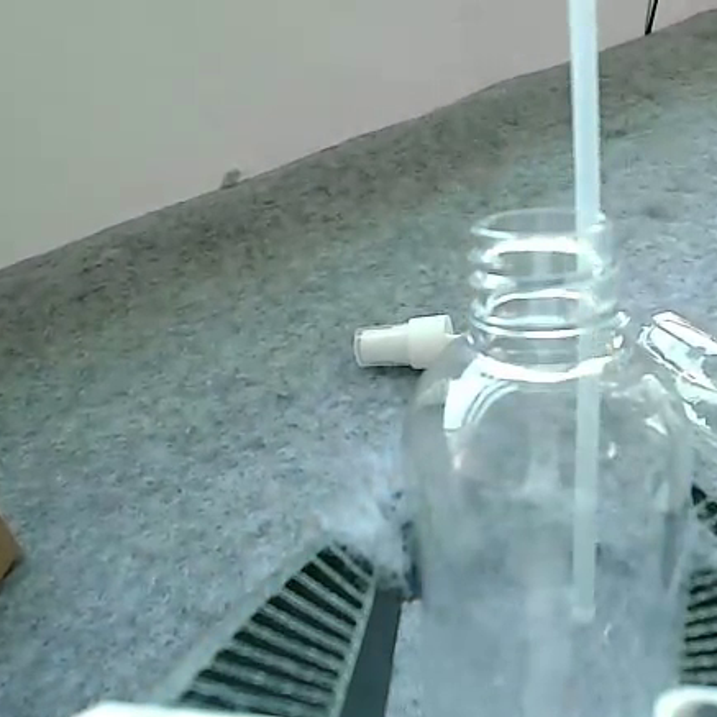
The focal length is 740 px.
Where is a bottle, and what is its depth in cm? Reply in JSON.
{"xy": [550, 447], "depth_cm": 10.3}
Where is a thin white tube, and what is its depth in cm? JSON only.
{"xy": [589, 442], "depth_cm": 10.3}
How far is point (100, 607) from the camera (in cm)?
24.5
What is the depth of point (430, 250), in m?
0.40
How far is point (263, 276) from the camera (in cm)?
39.2
